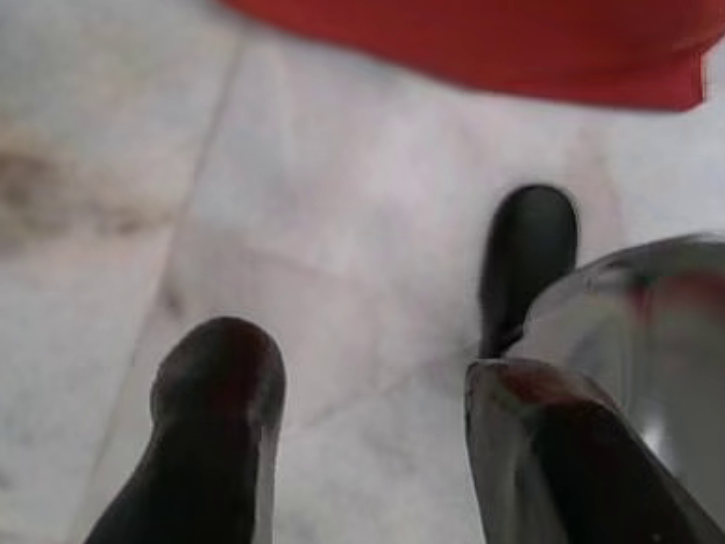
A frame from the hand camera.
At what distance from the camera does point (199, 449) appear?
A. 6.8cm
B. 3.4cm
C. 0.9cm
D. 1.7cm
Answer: A
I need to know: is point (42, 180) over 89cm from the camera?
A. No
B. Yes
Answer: A
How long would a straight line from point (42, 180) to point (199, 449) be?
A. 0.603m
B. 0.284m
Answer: A
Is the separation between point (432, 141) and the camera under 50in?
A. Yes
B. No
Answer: A
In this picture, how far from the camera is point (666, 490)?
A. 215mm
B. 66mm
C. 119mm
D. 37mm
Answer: B
